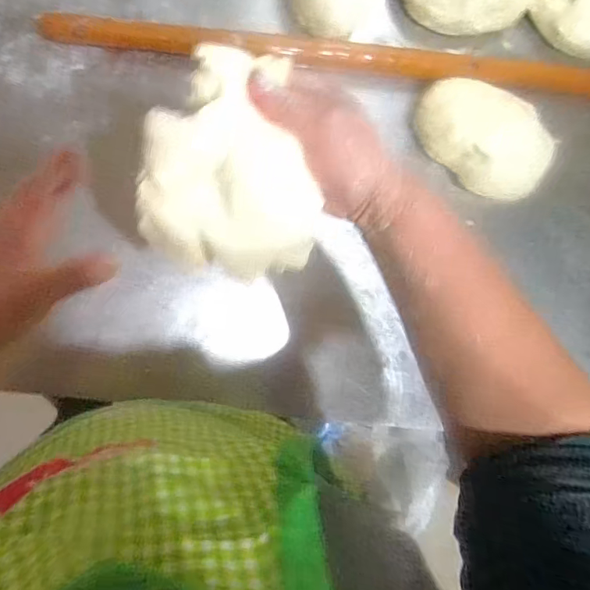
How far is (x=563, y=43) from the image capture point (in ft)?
1.99

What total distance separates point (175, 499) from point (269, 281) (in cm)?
31.3

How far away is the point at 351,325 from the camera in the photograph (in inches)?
22.58

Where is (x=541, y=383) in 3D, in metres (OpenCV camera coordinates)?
(0.149, 0.054, 0.318)

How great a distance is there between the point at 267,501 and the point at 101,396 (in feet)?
1.05

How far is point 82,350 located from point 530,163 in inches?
22.06

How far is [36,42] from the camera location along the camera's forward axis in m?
0.47

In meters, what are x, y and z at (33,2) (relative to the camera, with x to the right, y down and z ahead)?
(-0.299, -0.334, 0.476)

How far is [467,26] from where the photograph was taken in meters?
0.57

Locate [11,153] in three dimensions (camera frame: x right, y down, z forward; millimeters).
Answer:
(-330, -165, 491)

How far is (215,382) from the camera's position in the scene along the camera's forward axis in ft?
1.76

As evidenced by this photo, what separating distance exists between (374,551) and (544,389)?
0.15 meters

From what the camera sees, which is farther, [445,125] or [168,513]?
[445,125]

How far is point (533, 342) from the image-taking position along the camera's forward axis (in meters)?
0.33

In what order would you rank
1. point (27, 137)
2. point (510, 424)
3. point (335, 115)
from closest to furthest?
point (335, 115) → point (510, 424) → point (27, 137)

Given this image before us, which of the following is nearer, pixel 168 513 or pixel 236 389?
pixel 168 513

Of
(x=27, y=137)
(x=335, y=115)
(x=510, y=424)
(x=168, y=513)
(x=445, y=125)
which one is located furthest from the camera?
(x=445, y=125)

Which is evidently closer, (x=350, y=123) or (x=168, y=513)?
(x=168, y=513)

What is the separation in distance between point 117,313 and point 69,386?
95mm

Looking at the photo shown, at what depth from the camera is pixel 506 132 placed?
554mm

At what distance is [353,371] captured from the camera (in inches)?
22.97

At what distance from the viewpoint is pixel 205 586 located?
0.674 feet

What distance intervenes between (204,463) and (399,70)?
1.651 feet
